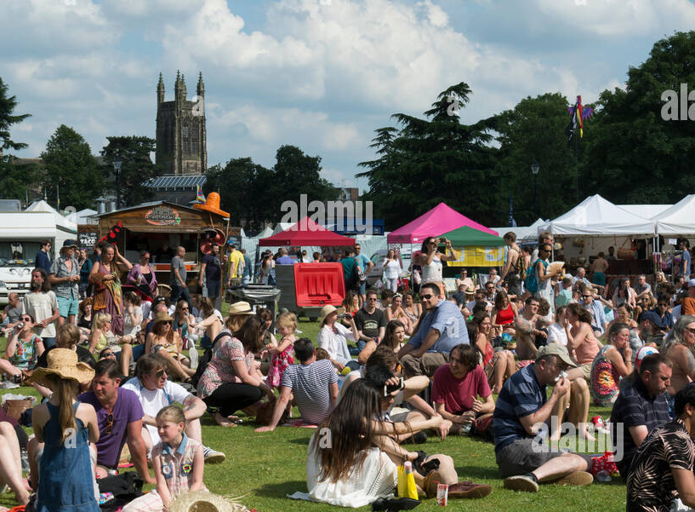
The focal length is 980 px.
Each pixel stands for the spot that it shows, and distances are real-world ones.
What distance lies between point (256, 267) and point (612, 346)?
2307cm

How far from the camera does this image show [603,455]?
8.15 meters

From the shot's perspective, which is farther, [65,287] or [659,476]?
[65,287]

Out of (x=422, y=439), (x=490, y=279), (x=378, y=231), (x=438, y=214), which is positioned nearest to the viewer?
(x=422, y=439)

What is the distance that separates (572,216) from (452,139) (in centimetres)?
3285

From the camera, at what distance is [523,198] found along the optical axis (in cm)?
7707

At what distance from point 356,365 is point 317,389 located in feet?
10.4

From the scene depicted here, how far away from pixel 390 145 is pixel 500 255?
36411 millimetres

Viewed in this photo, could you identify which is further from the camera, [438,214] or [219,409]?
[438,214]

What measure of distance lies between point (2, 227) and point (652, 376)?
2118 cm

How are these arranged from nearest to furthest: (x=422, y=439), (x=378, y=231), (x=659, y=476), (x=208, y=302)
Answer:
1. (x=659, y=476)
2. (x=422, y=439)
3. (x=208, y=302)
4. (x=378, y=231)

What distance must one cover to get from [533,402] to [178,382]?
16.5 ft

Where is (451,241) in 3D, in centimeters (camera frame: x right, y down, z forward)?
(300, -42, 2852)

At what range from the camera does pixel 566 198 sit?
77.1 meters

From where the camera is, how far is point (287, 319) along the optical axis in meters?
11.3

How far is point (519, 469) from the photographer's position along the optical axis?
26.2ft

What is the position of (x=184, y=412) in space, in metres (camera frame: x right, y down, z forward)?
(-1.19, 1.14, 7.14)

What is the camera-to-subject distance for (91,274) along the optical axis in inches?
606

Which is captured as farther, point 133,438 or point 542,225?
point 542,225

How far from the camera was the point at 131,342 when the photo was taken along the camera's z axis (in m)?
13.7

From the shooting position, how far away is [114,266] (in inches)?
711

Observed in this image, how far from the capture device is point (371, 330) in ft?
49.6

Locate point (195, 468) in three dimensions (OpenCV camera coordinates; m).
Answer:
(-1.10, 1.54, 7.08)
